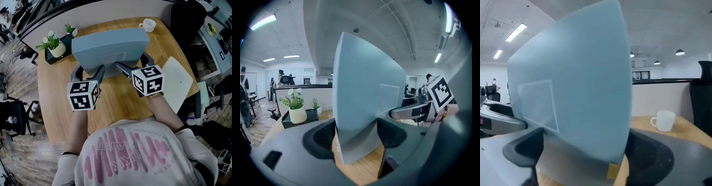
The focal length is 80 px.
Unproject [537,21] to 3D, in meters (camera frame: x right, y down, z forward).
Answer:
(-2.079, -2.666, 1.815)

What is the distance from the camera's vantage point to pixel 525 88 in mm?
77

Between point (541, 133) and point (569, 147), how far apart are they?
0.035m

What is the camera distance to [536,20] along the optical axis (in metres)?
1.750

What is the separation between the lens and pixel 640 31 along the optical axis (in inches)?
116.41

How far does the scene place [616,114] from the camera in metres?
0.048

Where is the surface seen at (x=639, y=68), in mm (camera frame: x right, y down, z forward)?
(3318, -1779, 5715)

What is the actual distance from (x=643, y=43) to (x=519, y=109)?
548.6cm

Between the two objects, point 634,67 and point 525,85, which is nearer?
point 525,85

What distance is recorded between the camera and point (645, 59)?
5.346m

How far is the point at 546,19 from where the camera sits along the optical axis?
1.914 metres

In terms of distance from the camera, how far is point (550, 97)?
0.062 metres

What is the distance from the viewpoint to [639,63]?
18.056 feet

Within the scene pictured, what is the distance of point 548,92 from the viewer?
62 mm

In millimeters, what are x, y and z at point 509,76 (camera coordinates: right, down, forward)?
(-148, -28, 88)

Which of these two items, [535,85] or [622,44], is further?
[535,85]

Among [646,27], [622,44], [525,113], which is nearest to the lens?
[622,44]

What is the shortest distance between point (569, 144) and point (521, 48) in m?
0.131

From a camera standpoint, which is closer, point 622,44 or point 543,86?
point 622,44

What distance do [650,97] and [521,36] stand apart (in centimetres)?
468.7

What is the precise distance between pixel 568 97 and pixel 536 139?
0.181 feet

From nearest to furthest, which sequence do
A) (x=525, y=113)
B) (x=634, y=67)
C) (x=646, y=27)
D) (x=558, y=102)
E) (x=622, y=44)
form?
(x=622, y=44)
(x=558, y=102)
(x=525, y=113)
(x=646, y=27)
(x=634, y=67)

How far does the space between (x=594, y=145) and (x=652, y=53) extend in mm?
6613
